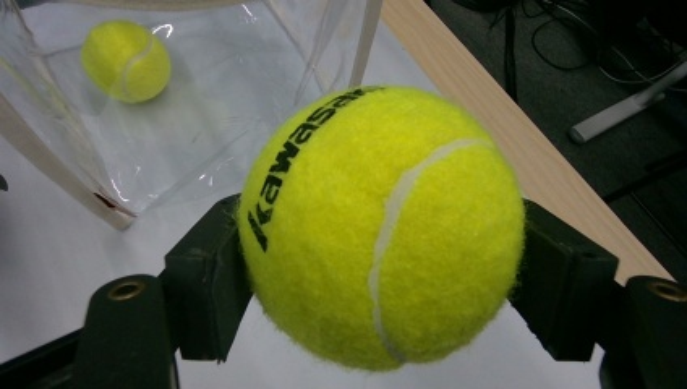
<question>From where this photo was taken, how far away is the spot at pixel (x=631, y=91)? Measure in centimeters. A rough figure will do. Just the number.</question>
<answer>138</answer>
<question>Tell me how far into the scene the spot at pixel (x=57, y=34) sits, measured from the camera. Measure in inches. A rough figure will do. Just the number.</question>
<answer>14</answer>
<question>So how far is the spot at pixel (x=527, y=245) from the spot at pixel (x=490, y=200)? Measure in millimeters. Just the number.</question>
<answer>26</answer>
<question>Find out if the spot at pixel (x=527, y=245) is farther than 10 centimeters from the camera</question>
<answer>no</answer>
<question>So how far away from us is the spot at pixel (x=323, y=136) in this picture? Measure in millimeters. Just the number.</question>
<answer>70</answer>
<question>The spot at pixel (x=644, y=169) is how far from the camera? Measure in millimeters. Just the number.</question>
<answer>1229</answer>
